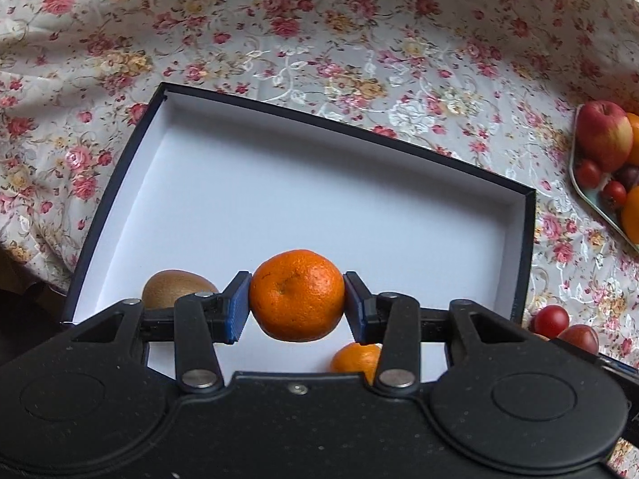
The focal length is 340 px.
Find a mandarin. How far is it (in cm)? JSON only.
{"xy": [297, 298], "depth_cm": 12.0}
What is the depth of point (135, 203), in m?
0.260
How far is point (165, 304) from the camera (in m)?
0.192
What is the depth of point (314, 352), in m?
0.223
